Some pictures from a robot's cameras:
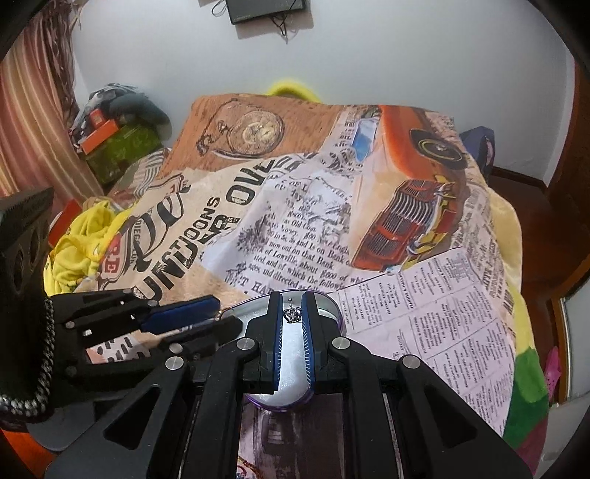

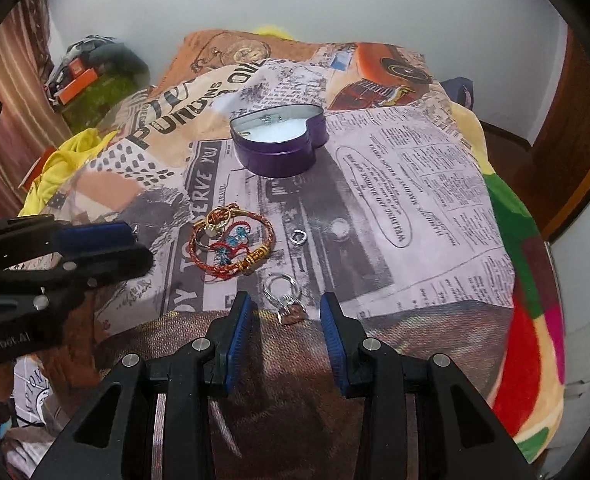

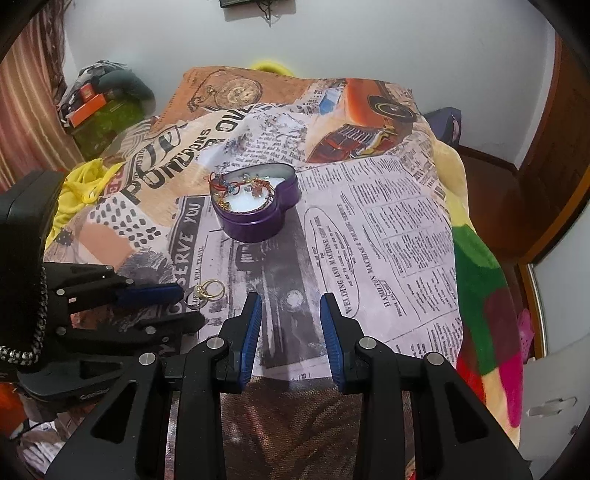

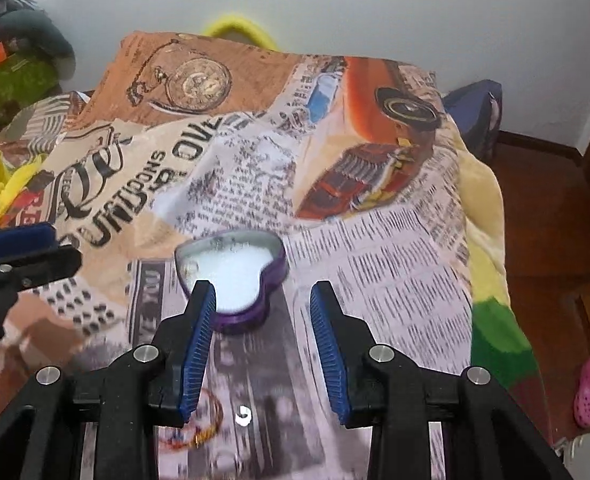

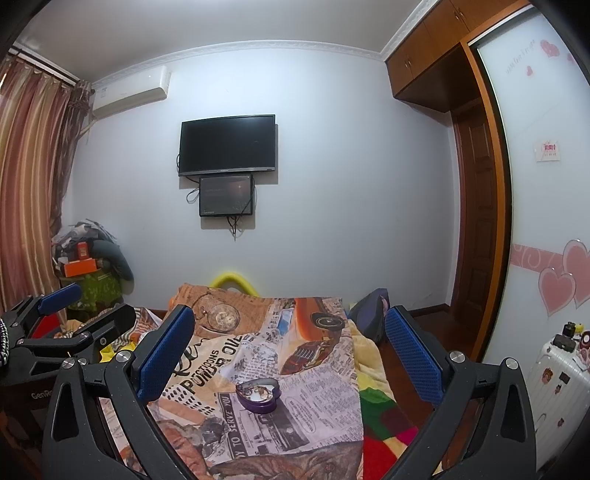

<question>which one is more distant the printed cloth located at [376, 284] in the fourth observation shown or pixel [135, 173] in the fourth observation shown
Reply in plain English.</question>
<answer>Pixel [135, 173] in the fourth observation shown is the farther one.</answer>
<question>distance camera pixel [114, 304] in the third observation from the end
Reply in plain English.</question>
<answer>It's 135 mm away.</answer>
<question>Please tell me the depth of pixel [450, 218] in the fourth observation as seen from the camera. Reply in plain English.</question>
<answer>Roughly 378 mm.</answer>
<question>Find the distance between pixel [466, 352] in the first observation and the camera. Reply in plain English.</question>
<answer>About 134 mm.</answer>
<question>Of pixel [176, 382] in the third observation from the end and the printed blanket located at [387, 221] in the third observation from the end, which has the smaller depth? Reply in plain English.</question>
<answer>Pixel [176, 382] in the third observation from the end, I think.</answer>
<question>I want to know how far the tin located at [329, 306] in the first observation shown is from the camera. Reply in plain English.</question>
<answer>It's about 173 mm away.</answer>
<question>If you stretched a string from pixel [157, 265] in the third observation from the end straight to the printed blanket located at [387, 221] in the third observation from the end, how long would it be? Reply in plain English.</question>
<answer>Approximately 232 mm.</answer>
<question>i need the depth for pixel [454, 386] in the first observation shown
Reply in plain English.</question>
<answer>The camera is 118 mm from pixel [454, 386] in the first observation shown.</answer>
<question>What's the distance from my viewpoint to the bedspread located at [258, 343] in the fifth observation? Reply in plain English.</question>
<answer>I'd estimate 645 mm.</answer>
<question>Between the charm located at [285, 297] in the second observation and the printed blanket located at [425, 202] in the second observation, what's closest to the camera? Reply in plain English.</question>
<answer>The charm, by the look of it.</answer>
